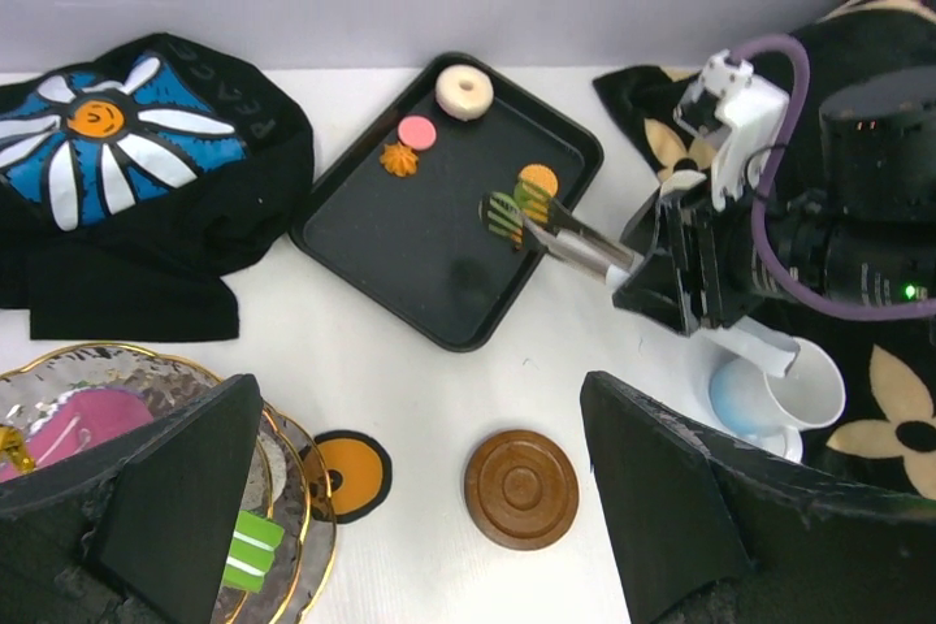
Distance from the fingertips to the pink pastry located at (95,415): 16.9 centimeters.
